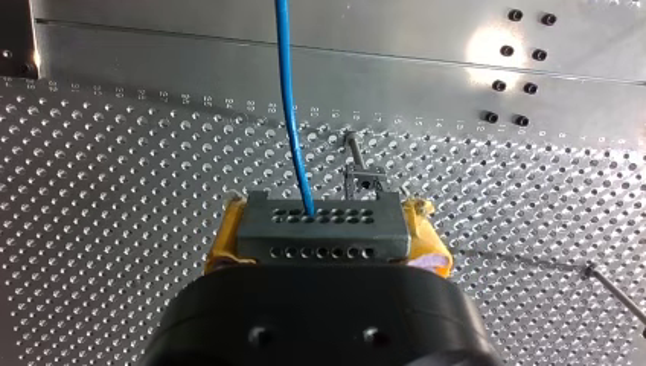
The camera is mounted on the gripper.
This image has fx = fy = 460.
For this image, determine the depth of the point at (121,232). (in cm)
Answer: 45 cm from the camera.
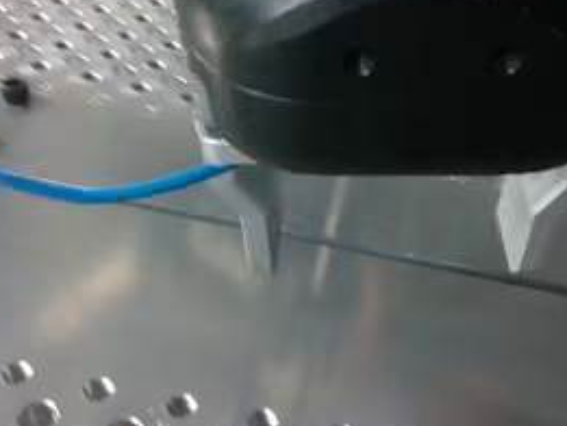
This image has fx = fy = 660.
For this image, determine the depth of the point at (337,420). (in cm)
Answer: 16 cm from the camera.
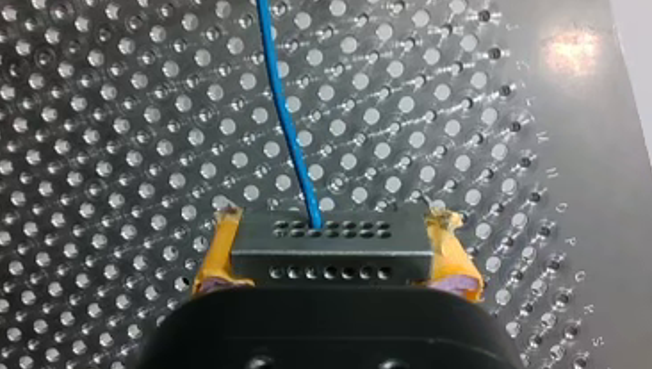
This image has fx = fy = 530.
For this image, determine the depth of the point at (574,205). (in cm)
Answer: 31 cm from the camera.
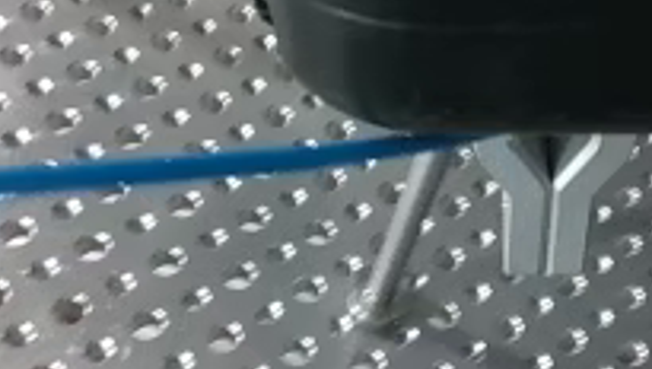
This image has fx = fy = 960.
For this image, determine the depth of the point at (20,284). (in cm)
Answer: 27 cm from the camera.
